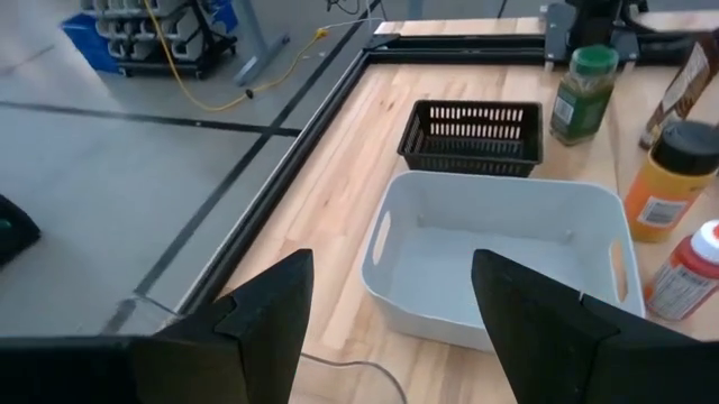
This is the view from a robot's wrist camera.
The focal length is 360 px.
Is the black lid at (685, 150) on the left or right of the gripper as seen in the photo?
Looks like right.
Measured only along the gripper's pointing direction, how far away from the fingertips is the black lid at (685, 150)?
I'd say 17.9 centimeters.
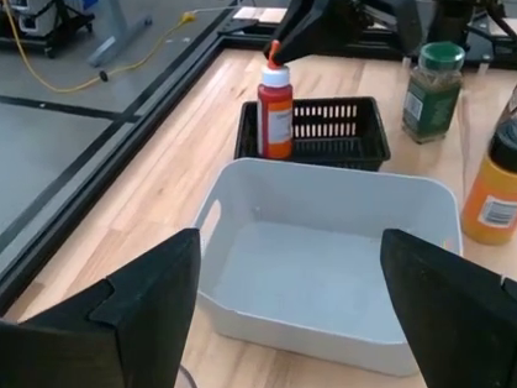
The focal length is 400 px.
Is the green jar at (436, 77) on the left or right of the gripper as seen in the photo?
Looks like right.
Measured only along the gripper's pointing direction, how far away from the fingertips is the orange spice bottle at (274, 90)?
I'd say 28.0 centimeters.
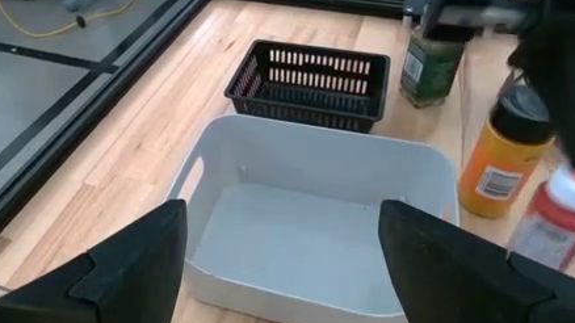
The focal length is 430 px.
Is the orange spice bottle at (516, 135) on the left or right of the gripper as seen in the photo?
Looks like right.
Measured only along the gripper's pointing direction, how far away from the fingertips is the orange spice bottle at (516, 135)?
I'd say 19.8 centimeters.
